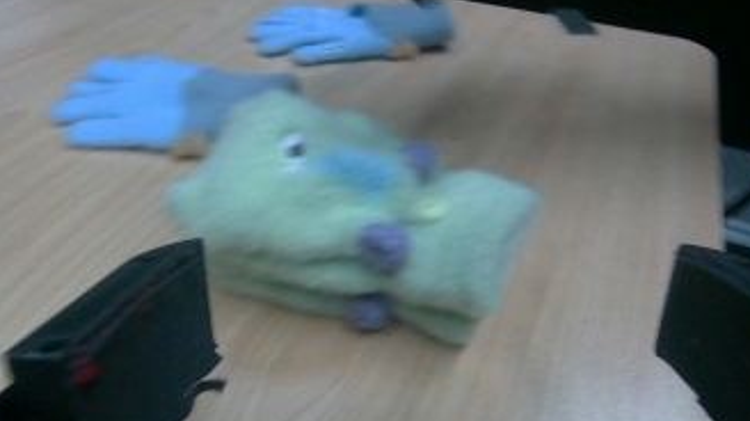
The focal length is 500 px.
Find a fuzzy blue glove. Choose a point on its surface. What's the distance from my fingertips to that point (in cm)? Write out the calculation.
Where the fingertips would meet: at (431, 280), depth ≈ 11.4 cm
Fuzzy blue glove: at (362, 33), depth ≈ 32.4 cm
Ahead = object depth - fingertip depth = 32.4 - 11.4 = 21.0 cm
Right of the fingertips ≈ -2.7 cm
Down from the fingertips ≈ -14.8 cm
Distance = sqrt(ahead^2 + right^2 + down^2) = sqrt(21.0^2 + (-2.7)^2 + (-14.8)^2) = 25.8 cm
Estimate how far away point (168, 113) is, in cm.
25.2
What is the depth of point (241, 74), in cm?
27.4
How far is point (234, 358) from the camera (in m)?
0.163
